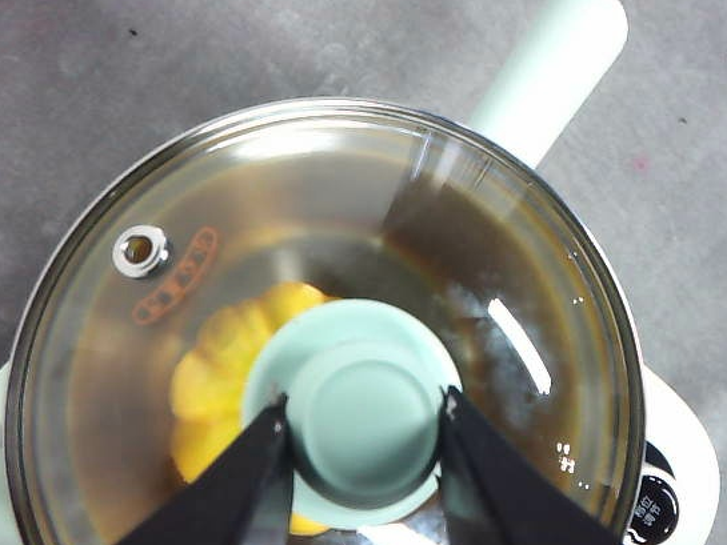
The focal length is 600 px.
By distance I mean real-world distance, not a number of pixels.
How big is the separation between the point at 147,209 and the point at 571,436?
0.123m

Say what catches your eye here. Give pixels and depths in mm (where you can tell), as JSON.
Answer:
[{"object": "glass", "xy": [330, 211]}, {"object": "straight side handle", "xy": [548, 65], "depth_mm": 197}, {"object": "yellow-orange pumpkin", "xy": [230, 359], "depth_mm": 160}]

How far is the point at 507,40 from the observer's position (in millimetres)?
329

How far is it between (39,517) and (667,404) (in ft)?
0.768

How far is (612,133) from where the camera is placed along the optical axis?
0.330 m

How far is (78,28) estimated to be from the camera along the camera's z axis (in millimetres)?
299

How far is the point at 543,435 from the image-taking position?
0.526 ft

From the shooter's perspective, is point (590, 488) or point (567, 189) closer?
point (590, 488)

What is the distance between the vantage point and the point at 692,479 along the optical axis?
251mm

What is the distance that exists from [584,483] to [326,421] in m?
0.087

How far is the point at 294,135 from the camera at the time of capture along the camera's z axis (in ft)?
0.512

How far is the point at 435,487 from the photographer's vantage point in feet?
0.387

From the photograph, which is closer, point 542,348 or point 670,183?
point 542,348

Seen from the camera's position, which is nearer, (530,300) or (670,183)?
(530,300)

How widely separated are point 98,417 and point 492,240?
0.357 feet

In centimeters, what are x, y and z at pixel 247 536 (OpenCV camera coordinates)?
(-1.5, 3.4, 7.9)

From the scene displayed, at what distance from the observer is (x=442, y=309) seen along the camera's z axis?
16.1 centimetres

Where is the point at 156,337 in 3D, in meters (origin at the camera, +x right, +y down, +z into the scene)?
(-0.051, 0.016, 0.151)
